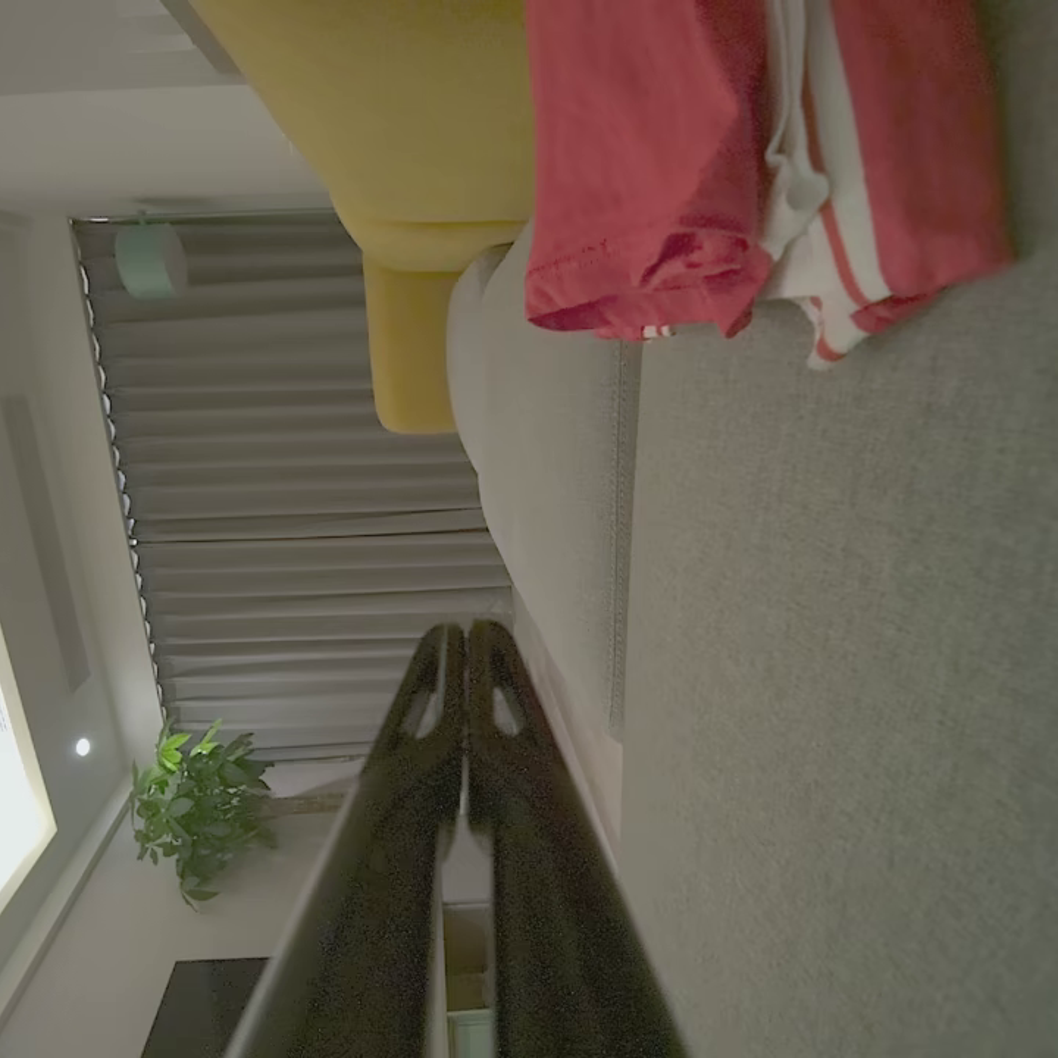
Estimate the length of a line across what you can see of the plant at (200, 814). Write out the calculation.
True size ≈ 70.6 cm
Edge pixels: (194, 745), (209, 898)
Apparent size = √((209 - 194)² + (898 - 745)²) = 154 px
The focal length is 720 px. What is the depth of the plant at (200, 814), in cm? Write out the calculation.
Distance from the camera = focal length × true size / apparent size = 720 × 70.6 / 154 = 330.1 cm
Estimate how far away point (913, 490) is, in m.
0.157
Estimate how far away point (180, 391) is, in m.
3.500
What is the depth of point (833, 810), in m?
0.190
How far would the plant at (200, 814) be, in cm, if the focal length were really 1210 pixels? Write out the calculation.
Distance from the camera = focal length × true size / apparent size = 1210 × 70.6 / 154 = 554.7 cm
